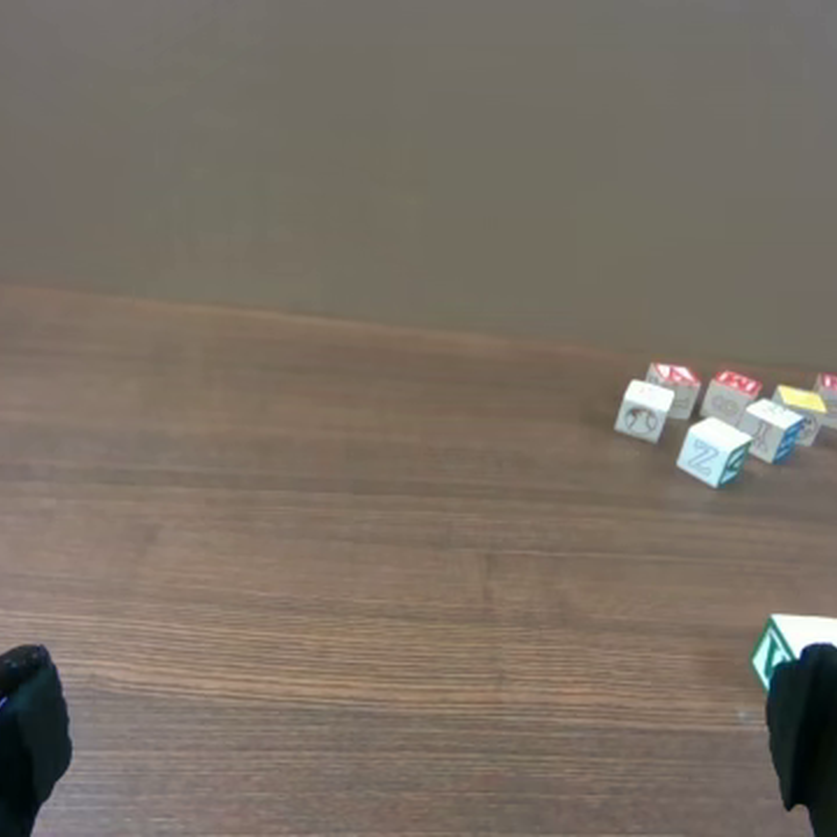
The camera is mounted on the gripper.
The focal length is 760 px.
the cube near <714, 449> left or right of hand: right
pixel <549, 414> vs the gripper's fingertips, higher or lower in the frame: higher
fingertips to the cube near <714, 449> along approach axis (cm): 34.2
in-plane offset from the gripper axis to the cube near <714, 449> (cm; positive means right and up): 17.7, -15.1
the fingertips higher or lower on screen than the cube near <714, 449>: lower
